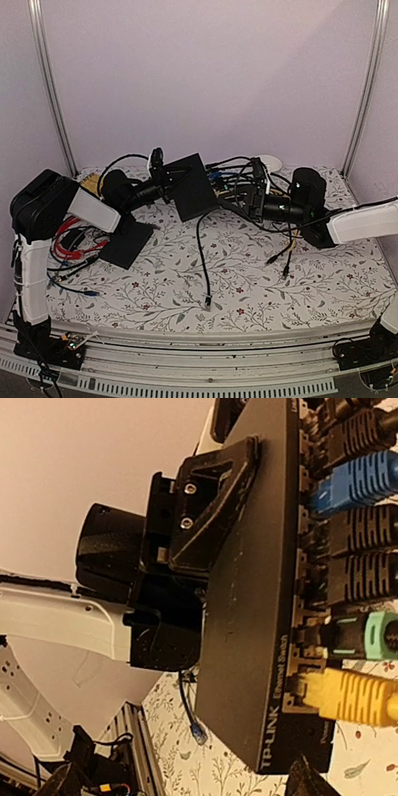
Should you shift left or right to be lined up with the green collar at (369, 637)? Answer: Right.
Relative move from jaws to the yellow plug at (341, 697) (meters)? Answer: Right: 0.039m / up: 0.027m / forward: 0.003m.
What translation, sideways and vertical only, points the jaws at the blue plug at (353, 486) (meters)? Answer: Right: 0.046m / up: 0.073m.
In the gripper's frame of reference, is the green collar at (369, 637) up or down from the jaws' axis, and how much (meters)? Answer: Up: 0.044m.
